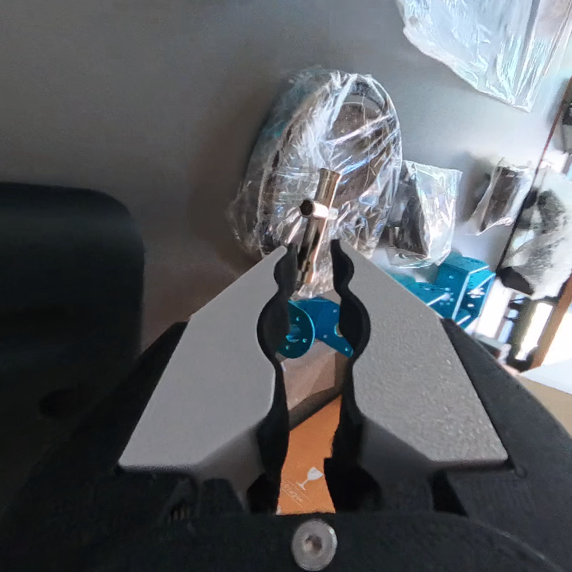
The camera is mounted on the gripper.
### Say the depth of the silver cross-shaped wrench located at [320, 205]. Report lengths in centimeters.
about 14.0 centimeters

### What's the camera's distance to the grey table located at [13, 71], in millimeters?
about 86 millimeters

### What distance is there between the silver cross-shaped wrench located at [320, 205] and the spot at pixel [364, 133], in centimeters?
about 4.7 centimeters

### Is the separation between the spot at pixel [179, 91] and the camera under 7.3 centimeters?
no

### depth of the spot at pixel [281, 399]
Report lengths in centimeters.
about 7.7 centimeters

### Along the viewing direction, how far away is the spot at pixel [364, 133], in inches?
about 6.3 inches

